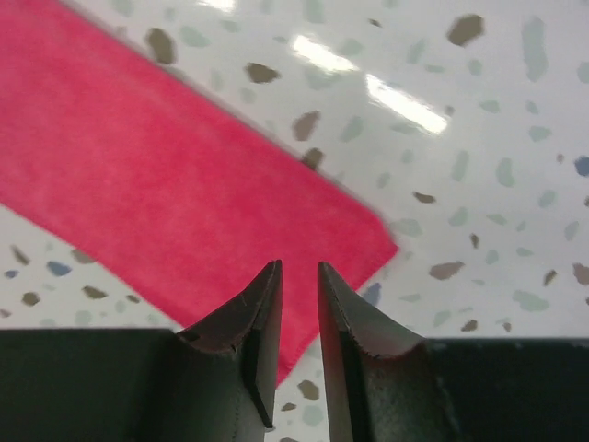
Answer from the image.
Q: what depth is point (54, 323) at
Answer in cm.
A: Around 29.3 cm.
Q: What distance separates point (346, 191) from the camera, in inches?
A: Looks like 9.2 in.
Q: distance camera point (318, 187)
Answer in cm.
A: I'd estimate 23.2 cm.
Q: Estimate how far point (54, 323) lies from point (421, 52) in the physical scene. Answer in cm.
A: About 33.5 cm apart.
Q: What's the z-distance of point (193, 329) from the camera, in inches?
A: It's about 3.1 in away.
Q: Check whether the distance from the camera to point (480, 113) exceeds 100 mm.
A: Yes
